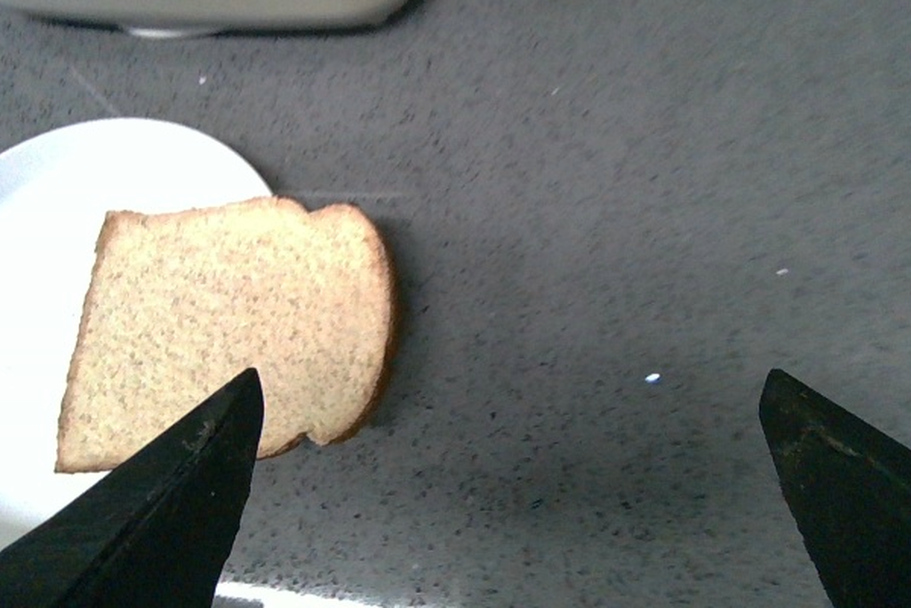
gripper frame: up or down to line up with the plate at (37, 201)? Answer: down
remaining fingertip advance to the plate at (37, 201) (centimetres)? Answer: about 18.5 cm
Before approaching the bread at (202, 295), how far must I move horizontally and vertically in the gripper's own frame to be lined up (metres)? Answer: 0.110 m to the left, then 0.069 m down
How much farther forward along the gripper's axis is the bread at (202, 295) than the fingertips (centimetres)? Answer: about 12.8 cm
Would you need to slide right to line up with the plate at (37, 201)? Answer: no
